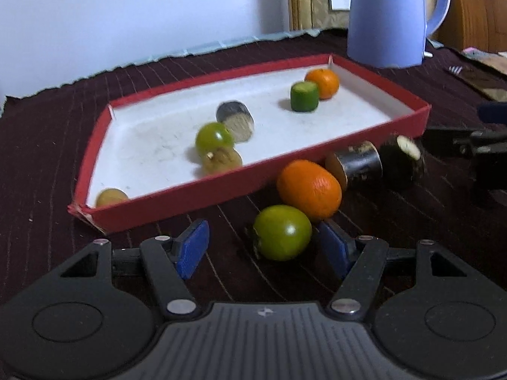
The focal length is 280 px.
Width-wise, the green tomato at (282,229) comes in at 3 centimeters.
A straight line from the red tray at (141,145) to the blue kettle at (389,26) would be 41 centimeters long.
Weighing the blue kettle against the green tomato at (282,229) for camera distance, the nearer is the green tomato.
